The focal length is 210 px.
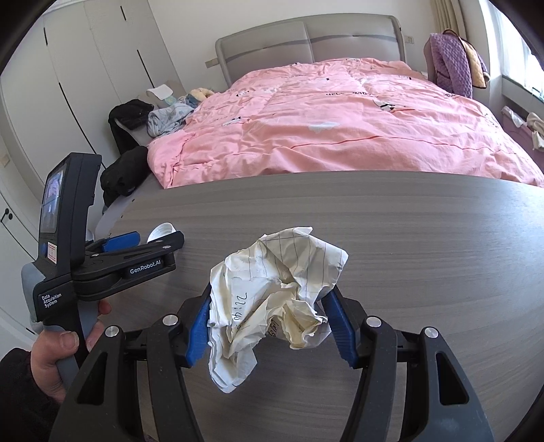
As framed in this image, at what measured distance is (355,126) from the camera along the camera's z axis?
435 mm

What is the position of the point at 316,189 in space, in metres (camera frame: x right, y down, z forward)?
(0.047, -0.041, 0.218)

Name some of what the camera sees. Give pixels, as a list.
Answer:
- lid (162, 231)

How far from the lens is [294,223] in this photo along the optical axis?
0.19m

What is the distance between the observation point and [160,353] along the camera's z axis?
0.05 m

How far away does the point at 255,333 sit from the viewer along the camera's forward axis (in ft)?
0.28

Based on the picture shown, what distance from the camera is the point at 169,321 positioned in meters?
0.07

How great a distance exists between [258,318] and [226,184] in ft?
0.70

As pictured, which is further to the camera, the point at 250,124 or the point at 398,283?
the point at 250,124

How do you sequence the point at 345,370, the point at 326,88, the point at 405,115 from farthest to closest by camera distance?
the point at 326,88 > the point at 405,115 > the point at 345,370

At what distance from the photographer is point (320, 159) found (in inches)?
16.08

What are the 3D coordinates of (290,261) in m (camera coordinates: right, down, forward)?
(0.009, 0.017, 0.103)

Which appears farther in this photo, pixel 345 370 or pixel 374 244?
pixel 374 244

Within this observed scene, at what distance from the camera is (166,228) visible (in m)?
0.23

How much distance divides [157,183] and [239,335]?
74.5 cm

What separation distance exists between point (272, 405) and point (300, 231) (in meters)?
0.11

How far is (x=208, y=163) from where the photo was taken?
57.2 cm

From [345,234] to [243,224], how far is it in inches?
3.92
